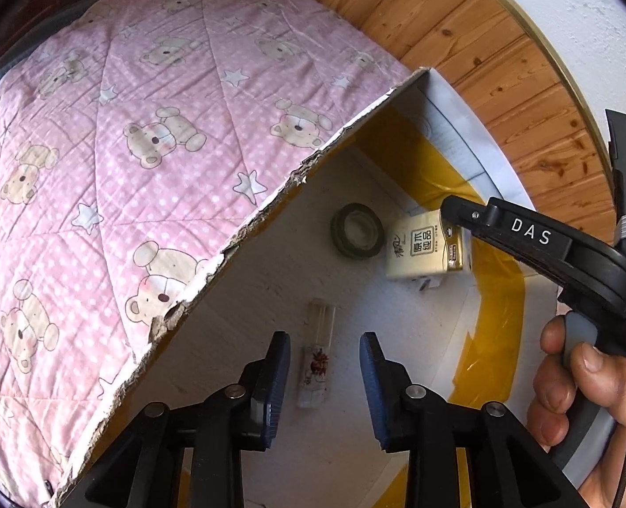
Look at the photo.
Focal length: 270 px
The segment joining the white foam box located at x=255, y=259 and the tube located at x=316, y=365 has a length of 0.086m.
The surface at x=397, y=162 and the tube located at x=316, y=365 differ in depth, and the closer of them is the tube located at x=316, y=365.
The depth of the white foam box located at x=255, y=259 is 0.190m.
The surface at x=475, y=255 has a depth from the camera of 0.244m.
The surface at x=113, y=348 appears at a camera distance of 0.135m.
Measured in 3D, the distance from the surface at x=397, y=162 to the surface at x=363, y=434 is 0.240m.
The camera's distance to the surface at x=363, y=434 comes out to 0.192m.
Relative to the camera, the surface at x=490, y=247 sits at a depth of 0.225m.
